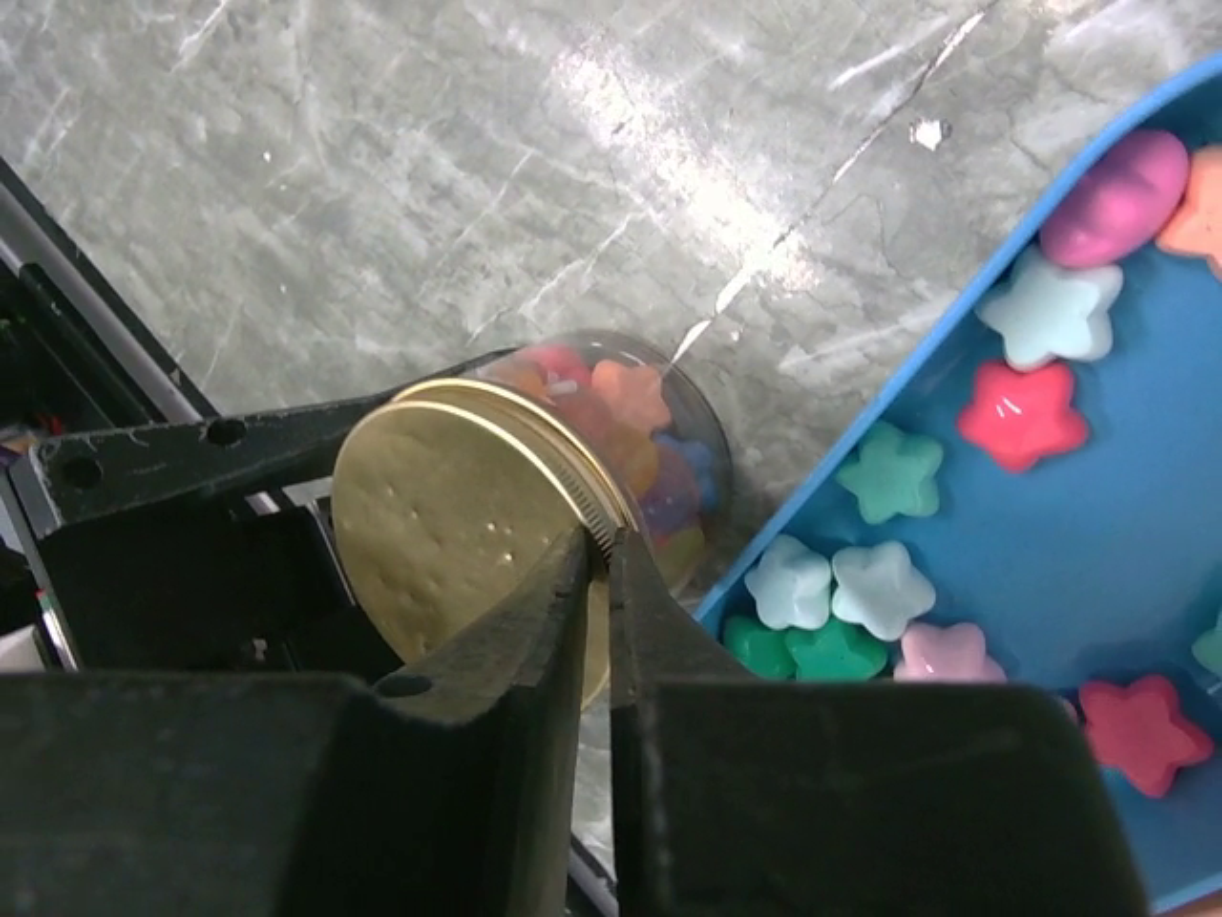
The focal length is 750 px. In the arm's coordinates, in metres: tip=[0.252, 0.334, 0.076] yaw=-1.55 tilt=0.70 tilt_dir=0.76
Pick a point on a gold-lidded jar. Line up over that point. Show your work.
Gold-lidded jar: pixel (468, 472)
Spot straight below the gripper: (664, 495)
Offset right in the picture ≈ -0.029 m
Offset up in the picture ≈ 0.011 m
Picture right, in the arm's axes = (cos(yaw), sin(yaw)) = (cos(-1.55), sin(-1.55)) = (0.021, -1.000)
Picture up, in the arm's axes = (-sin(yaw), cos(yaw)) = (1.000, 0.021)
Move = offset right · picture right + offset up · picture up = -0.029 · (0.021, -1.000) + 0.011 · (1.000, 0.021) = (0.010, 0.029) m
New position = tip + move = (0.252, 0.334) + (0.010, 0.029) = (0.262, 0.363) m
Distance to move = √(0.010² + 0.029²) = 0.031 m
Lined up already (within 0.02 m)? 0.031 ≥ 0.02, so no
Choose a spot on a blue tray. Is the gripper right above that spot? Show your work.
Blue tray: pixel (1083, 558)
Spot straight below the gripper: (664, 495)
Offset right in the picture ≈ 0.085 m
Offset up in the picture ≈ -0.009 m
Picture right, in the arm's axes = (cos(yaw), sin(yaw)) = (cos(-1.55), sin(-1.55)) = (0.021, -1.000)
Picture up, in the arm's axes = (-sin(yaw), cos(yaw)) = (1.000, 0.021)
Move = offset right · picture right + offset up · picture up = 0.085 · (0.021, -1.000) + (-0.009) · (1.000, 0.021) = (-0.007, -0.085) m
New position = tip + move = (0.252, 0.334) + (-0.007, -0.085) = (0.245, 0.249) m
Distance to move = √((-0.007)² + (-0.085)²) = 0.085 m
Lined up (within 0.02 m)? 0.085 ≥ 0.02, so no
